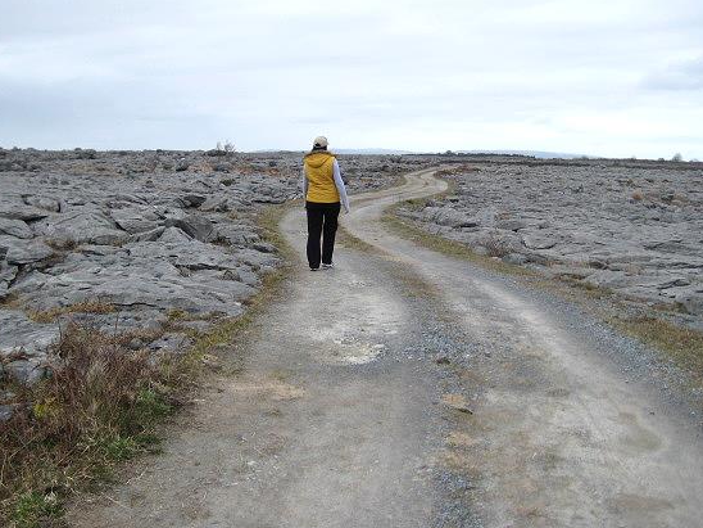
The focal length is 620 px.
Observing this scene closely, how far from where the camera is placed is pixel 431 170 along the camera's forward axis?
72070 millimetres

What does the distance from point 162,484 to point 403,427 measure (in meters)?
2.74

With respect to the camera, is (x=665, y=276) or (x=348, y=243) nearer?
(x=665, y=276)

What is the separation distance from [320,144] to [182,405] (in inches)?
341

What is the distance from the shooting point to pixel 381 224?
26.6 m

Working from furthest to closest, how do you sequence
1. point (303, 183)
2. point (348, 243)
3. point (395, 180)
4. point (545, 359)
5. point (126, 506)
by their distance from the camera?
point (395, 180)
point (348, 243)
point (303, 183)
point (545, 359)
point (126, 506)

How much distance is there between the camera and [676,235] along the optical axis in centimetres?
2399

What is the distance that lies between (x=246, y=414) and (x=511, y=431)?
10.2 ft

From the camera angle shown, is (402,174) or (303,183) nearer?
(303,183)

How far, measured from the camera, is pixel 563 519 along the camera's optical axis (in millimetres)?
5474

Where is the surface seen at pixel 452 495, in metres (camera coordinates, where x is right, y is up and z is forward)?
(0.95, -2.19, 5.88)

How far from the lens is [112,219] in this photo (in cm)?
2118

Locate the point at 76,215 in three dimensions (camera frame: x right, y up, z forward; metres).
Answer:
(-9.37, 1.66, 20.85)

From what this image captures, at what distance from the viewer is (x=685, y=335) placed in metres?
11.0

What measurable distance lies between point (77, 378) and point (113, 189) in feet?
91.2

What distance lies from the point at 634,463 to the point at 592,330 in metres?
4.94

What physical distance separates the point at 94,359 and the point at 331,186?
874cm

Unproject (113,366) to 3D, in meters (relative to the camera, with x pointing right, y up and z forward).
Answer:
(-2.79, -1.20, 7.19)

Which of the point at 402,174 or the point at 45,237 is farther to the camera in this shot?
the point at 402,174

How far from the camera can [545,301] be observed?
526 inches

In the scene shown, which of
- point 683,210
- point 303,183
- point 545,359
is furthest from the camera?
point 683,210

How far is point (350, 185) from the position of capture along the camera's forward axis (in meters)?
47.9

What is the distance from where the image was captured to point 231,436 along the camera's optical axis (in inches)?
272
